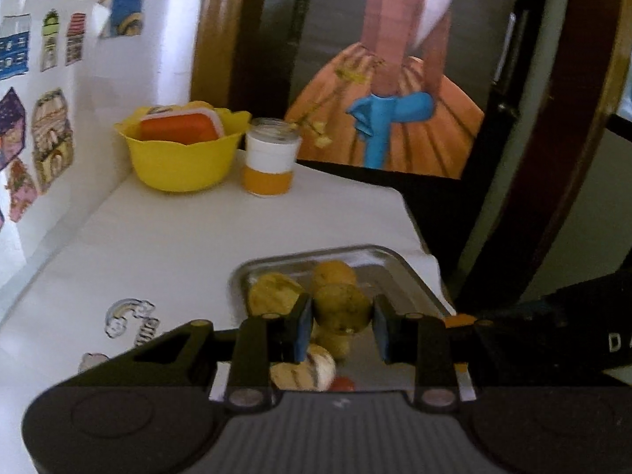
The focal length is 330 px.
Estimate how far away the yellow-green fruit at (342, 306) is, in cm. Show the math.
Physical span ≈ 2.4 cm
Edges: (342, 283), (342, 334)
Apparent span = 334 − 283 = 51 px
Distance = focal length × physical span ÷ apparent span = 330 × 2.4 ÷ 51 = 15.5 cm
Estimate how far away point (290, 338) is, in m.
0.106
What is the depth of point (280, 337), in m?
0.105
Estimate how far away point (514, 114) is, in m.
0.909
